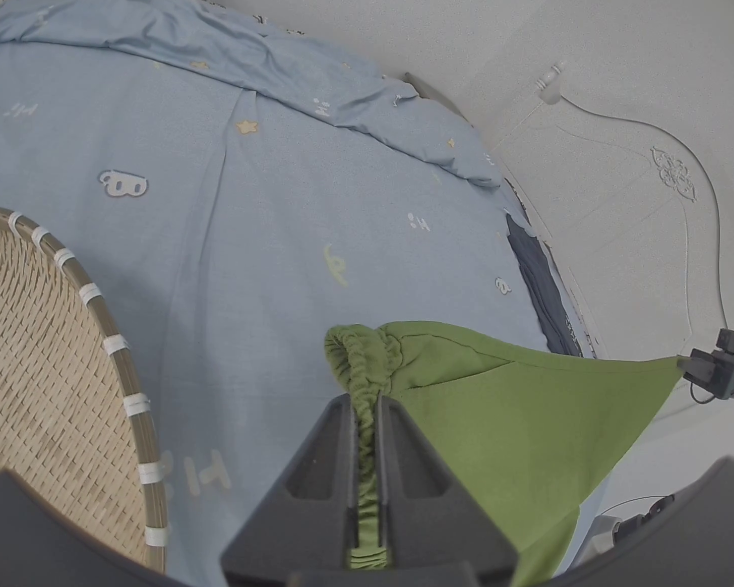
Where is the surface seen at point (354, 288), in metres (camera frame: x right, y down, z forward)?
(-0.014, -0.005, 0.284)

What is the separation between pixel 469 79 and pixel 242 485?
194.6cm

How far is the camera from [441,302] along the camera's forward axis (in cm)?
36.0

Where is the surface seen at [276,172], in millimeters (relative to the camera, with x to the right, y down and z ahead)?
(-113, -149, 293)

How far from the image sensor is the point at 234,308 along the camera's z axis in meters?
0.203

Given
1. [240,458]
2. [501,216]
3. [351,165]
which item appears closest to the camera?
[240,458]

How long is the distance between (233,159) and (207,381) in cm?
24.5

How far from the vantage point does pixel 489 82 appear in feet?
3.709

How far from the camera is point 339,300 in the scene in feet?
0.872

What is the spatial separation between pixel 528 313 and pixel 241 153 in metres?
0.605

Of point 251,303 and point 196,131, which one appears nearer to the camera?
point 251,303

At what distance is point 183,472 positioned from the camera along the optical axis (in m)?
0.132

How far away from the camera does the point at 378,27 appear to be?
0.911 meters

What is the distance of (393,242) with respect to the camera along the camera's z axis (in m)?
0.358

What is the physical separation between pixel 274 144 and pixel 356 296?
0.783 ft

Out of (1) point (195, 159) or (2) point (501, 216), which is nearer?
(1) point (195, 159)

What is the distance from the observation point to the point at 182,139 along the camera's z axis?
0.231 metres

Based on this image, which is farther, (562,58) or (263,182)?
(562,58)

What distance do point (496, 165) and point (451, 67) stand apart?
3.206 feet

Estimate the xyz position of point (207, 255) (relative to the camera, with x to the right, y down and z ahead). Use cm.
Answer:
(-14.0, -3.1, 20.6)

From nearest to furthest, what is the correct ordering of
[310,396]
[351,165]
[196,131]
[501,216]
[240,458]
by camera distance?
[240,458] → [310,396] → [196,131] → [351,165] → [501,216]

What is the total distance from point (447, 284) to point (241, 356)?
302 mm

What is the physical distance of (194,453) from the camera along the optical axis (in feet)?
0.465
